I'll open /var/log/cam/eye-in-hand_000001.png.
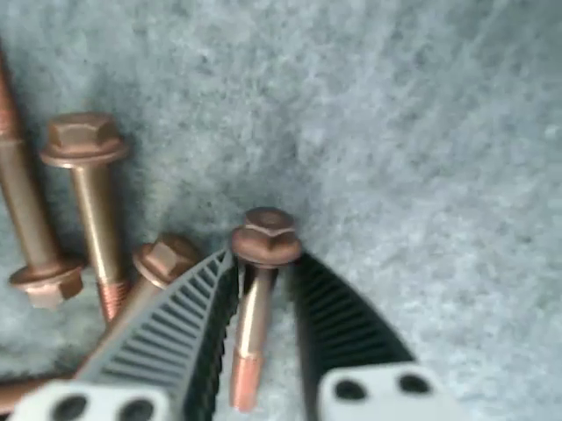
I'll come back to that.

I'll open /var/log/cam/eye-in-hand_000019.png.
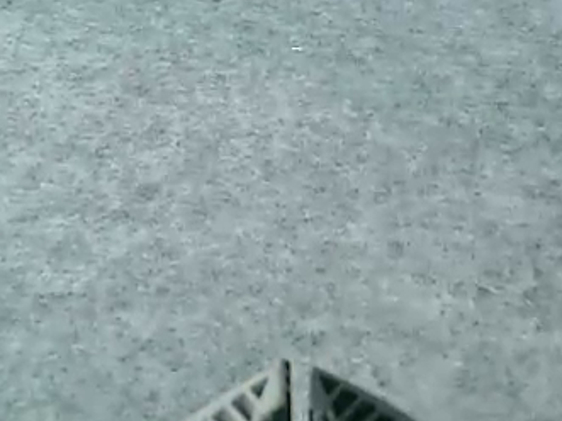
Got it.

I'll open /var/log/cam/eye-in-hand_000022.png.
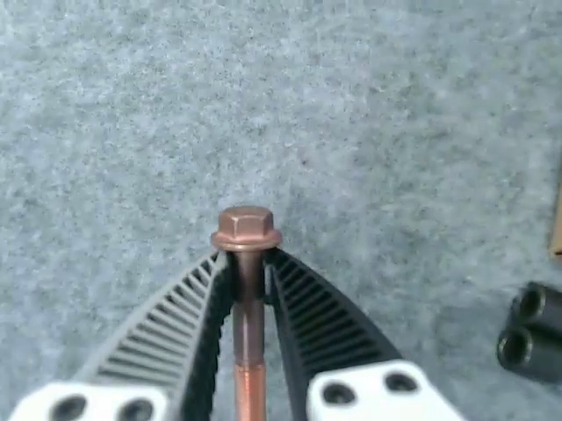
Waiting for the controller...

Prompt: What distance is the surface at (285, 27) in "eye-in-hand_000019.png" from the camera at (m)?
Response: 0.343

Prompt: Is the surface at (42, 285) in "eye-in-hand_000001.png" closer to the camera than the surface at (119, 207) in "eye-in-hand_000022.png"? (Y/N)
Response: Y

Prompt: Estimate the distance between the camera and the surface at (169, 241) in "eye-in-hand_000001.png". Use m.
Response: 0.120

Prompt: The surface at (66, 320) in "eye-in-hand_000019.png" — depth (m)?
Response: 0.249

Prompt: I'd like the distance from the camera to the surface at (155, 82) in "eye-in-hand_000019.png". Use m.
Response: 0.321

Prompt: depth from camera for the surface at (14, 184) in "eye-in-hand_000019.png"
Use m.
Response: 0.287

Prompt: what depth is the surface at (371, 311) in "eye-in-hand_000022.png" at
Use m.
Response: 0.149

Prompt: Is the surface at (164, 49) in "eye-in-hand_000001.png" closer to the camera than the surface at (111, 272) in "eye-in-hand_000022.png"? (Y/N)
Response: Y

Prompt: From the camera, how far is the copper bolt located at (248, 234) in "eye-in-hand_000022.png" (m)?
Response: 0.118

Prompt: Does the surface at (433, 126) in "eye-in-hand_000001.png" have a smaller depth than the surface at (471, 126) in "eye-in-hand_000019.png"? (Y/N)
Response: Y

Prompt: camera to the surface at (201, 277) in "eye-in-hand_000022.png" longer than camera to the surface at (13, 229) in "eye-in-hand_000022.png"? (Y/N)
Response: N

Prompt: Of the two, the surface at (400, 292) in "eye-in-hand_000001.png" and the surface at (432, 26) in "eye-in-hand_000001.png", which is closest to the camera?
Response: surface at (432, 26) in "eye-in-hand_000001.png"

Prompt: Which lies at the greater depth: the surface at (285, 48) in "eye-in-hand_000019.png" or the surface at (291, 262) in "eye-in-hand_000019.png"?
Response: surface at (285, 48) in "eye-in-hand_000019.png"

